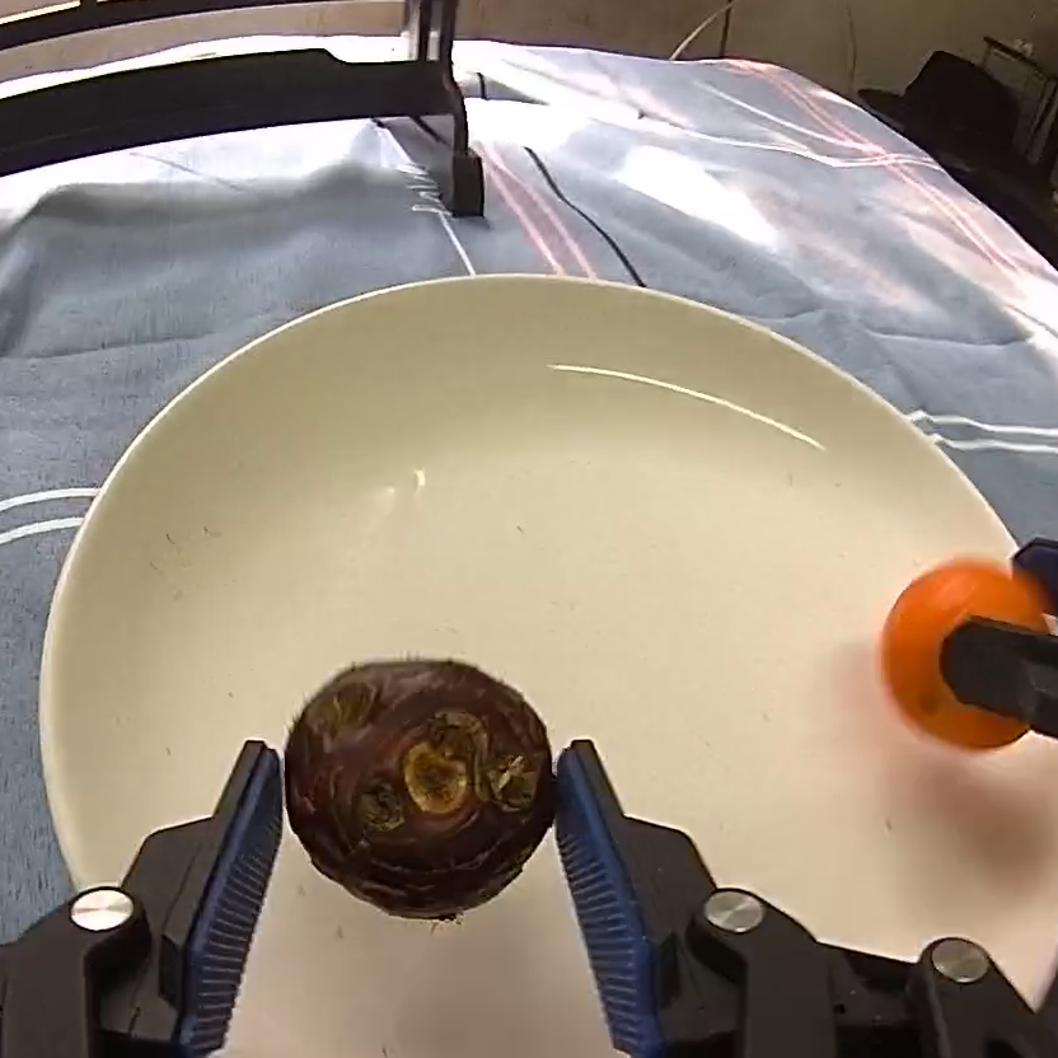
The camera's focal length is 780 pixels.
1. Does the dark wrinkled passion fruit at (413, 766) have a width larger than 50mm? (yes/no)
no
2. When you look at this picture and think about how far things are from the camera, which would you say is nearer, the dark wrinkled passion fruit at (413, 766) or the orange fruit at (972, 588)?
the dark wrinkled passion fruit
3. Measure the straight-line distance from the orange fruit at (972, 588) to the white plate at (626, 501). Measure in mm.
105mm
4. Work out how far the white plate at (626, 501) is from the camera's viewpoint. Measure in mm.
220mm
